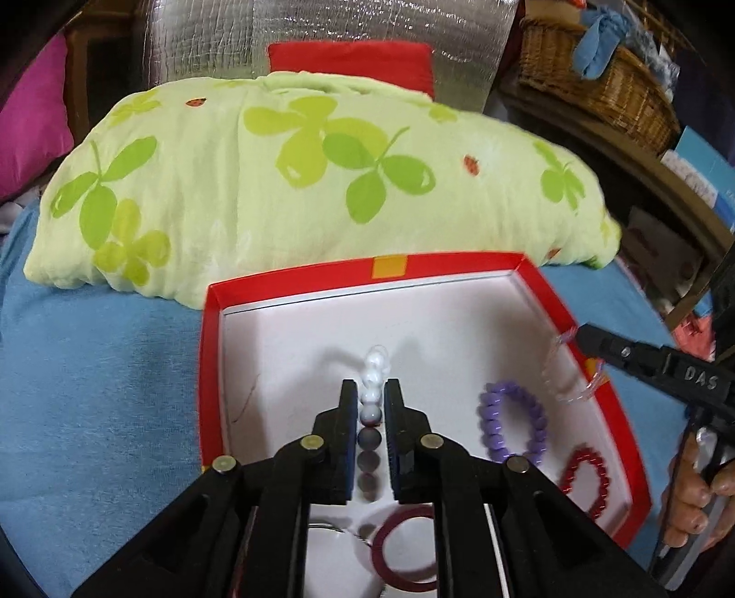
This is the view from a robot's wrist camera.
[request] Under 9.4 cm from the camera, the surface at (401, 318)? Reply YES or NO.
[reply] NO.
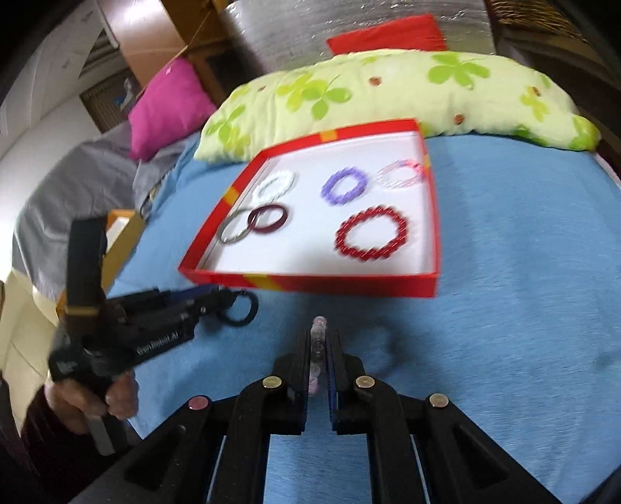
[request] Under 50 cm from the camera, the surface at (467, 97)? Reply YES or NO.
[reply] YES.
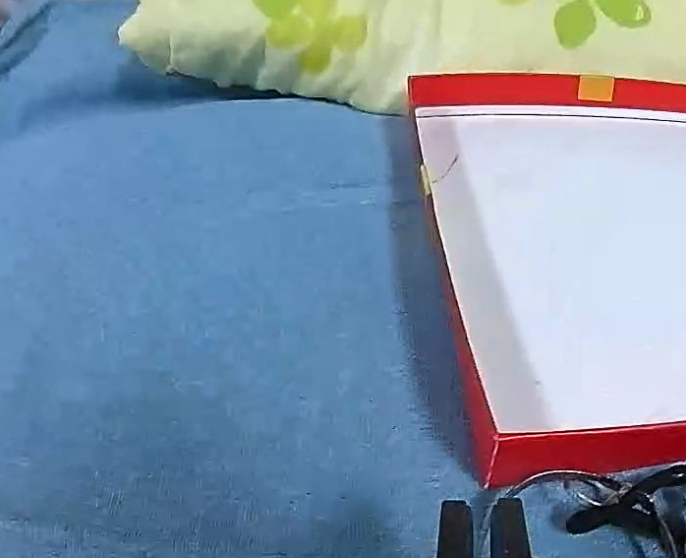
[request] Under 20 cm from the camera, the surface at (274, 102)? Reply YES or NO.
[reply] NO.
